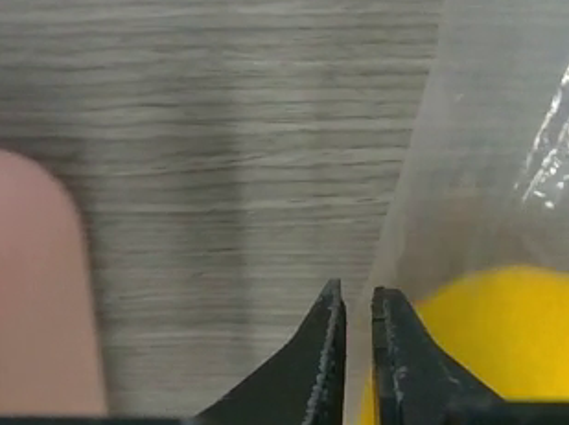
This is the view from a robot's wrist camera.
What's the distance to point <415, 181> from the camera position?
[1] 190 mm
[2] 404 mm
1
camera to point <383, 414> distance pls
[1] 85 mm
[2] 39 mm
1
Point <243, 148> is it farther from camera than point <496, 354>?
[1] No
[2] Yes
2
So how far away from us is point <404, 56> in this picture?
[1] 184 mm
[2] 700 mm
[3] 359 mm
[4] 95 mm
1
